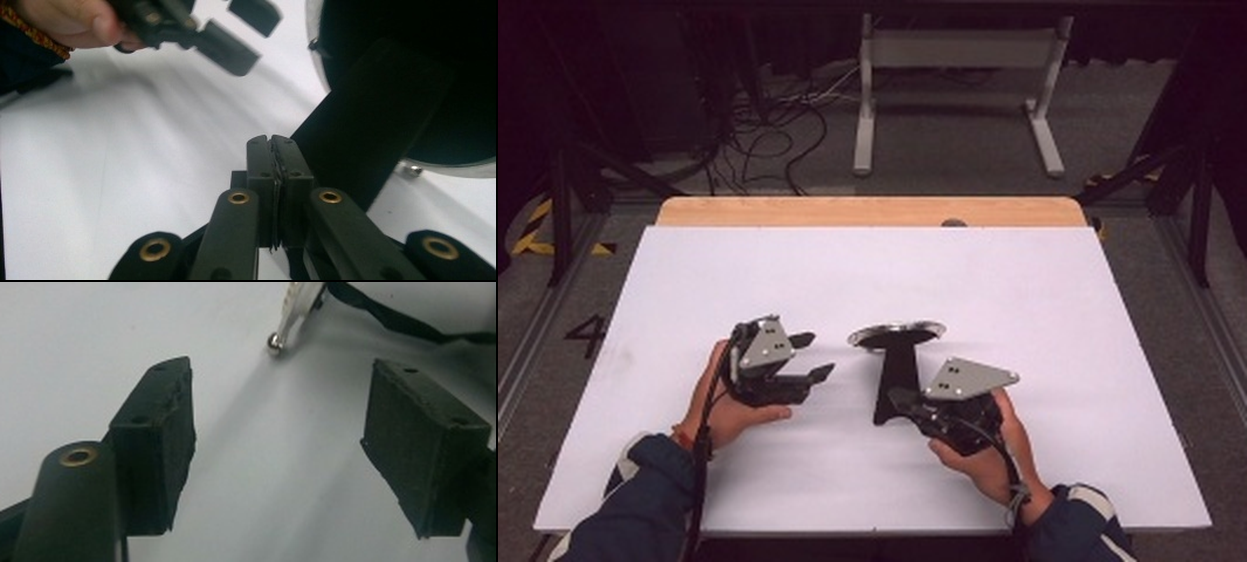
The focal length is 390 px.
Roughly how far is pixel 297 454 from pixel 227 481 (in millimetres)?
32

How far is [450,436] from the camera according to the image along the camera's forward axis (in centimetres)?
7.4

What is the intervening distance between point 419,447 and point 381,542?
0.075m

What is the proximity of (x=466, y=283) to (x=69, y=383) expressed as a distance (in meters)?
0.227

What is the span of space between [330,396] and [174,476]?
11.5cm

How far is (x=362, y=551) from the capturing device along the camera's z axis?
0.143 meters

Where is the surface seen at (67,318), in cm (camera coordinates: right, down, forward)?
(-11.2, -6.5, 24.4)

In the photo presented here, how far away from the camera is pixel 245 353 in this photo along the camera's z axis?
20.7 centimetres

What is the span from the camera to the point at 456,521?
80 millimetres

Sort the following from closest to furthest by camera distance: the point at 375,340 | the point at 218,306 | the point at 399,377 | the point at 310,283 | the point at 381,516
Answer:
the point at 399,377 < the point at 381,516 < the point at 310,283 < the point at 375,340 < the point at 218,306

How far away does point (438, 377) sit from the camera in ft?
0.599

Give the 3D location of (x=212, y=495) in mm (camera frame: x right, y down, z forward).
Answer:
(-14, 30, 164)

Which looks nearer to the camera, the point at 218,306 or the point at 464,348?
the point at 464,348

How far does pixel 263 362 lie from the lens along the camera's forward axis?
0.202m

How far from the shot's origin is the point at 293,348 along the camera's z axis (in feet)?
0.673

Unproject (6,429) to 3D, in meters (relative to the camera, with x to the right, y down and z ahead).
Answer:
(-0.121, 0.003, 0.199)

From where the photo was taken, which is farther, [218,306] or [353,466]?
[218,306]

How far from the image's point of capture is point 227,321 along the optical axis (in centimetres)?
22.4

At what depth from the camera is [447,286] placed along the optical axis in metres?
0.217

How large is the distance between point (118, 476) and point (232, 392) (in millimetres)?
119

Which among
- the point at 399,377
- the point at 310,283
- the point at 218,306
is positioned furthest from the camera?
the point at 218,306

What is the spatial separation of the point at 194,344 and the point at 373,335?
96mm

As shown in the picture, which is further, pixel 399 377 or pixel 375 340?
pixel 375 340
